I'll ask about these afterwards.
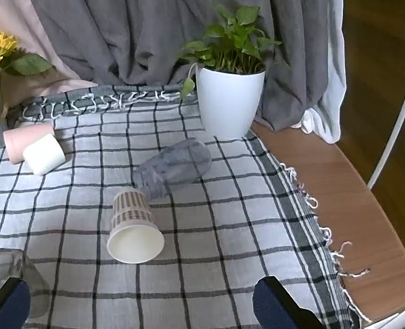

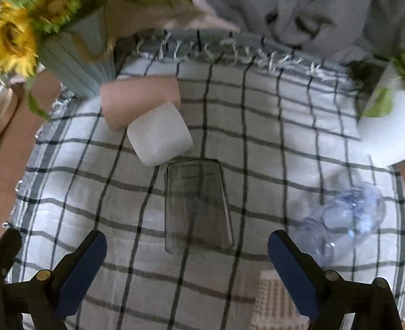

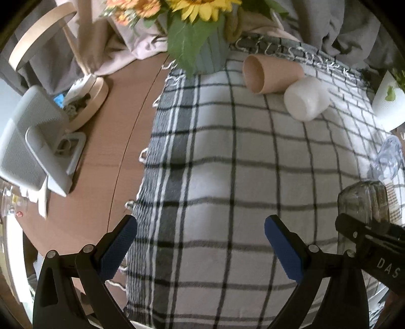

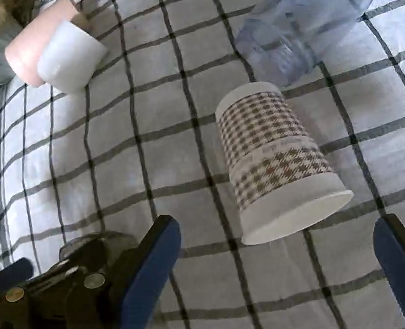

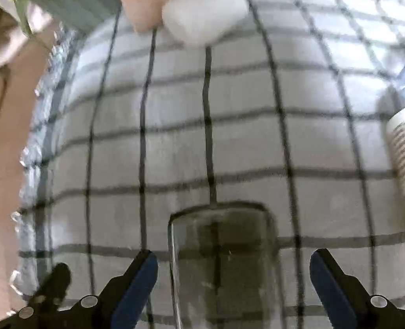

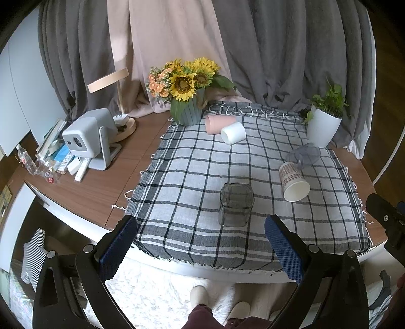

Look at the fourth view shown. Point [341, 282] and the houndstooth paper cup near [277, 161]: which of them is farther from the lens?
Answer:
point [341, 282]
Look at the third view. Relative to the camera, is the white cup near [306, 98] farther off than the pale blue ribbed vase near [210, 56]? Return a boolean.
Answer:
false
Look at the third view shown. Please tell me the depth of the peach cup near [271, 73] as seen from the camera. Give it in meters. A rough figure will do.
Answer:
0.19
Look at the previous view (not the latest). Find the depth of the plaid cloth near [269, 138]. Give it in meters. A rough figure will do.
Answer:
0.19
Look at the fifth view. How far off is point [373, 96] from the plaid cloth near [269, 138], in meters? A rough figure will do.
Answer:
0.11
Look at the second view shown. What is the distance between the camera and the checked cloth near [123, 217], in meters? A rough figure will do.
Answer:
0.24
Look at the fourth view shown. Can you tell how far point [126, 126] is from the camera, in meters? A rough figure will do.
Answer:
0.29
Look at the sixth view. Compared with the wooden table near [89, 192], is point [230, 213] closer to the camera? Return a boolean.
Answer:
true
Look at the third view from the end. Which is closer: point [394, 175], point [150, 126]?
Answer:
point [394, 175]
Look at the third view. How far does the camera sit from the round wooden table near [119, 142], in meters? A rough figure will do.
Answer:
0.25
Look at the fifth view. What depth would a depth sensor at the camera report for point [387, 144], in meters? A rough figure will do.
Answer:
0.16
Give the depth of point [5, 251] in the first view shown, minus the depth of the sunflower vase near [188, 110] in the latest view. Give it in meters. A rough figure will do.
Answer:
-0.30
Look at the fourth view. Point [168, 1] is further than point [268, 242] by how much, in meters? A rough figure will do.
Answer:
0.09
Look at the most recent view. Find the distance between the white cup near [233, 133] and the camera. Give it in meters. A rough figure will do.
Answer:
0.48
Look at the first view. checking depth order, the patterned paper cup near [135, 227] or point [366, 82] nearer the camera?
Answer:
patterned paper cup near [135, 227]
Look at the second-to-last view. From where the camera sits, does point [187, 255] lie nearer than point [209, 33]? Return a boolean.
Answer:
true
